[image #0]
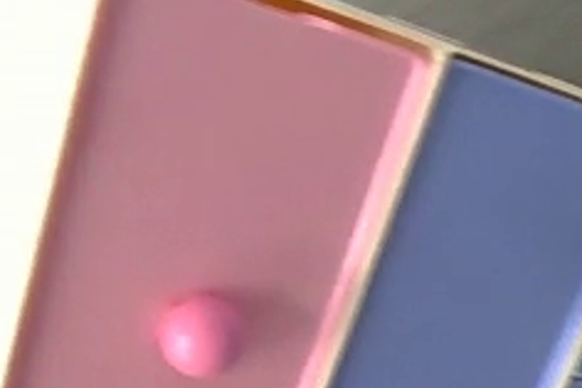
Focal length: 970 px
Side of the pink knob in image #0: left.
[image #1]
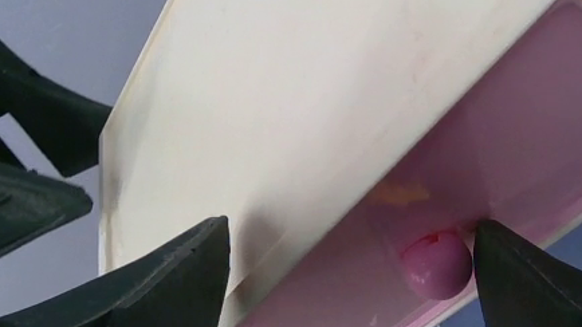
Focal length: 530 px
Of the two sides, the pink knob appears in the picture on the right.
